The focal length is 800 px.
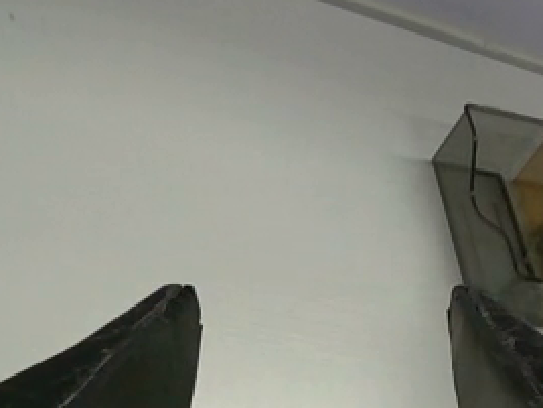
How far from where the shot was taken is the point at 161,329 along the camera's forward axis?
4.91 inches

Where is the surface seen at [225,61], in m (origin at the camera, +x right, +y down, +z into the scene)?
(-0.034, -0.111, 0.632)

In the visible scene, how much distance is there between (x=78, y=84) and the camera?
565mm

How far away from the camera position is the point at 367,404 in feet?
1.59

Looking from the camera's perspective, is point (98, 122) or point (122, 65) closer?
point (98, 122)

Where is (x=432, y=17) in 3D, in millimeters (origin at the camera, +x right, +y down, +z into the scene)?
(163, -188, 789)

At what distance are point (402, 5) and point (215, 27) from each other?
0.728 ft

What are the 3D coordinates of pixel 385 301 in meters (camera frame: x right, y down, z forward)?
(0.079, 0.067, 0.539)

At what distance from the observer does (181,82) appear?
23.69 inches

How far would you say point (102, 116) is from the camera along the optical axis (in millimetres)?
555

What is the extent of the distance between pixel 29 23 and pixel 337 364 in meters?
0.33

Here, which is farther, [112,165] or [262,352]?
[112,165]

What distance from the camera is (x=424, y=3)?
30.64 inches

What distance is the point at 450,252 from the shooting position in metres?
0.59

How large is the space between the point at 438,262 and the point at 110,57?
283 mm

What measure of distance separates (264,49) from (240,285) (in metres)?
0.23

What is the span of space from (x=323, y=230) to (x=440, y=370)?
0.13 meters

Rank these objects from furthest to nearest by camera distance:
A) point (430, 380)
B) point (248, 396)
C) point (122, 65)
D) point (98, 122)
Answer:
point (122, 65), point (98, 122), point (430, 380), point (248, 396)

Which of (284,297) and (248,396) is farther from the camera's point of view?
(284,297)

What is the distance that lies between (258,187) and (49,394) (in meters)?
0.47

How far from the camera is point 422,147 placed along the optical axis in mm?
651

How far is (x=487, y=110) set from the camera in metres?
0.60

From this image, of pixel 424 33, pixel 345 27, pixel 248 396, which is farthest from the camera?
pixel 424 33
